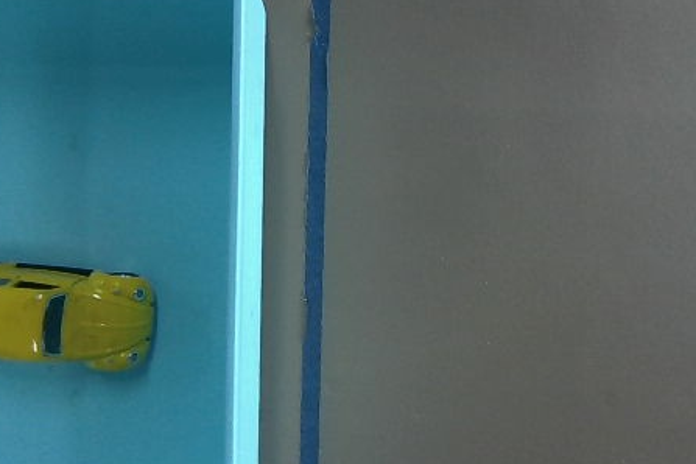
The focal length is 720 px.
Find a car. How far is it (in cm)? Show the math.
Position in the image: (0, 310)
Edges: (39, 360), (49, 265)
Apparent size = sqrt((49 - 39)^2 + (360 - 265)^2) = 96 px
Actual size ≈ 4.8 cm
Depth = focal length * actual size / apparent size = 720 * 4.8 / 96 = 36.0 cm
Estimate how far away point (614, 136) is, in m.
0.38
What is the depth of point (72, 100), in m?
0.38
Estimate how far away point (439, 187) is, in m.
0.38
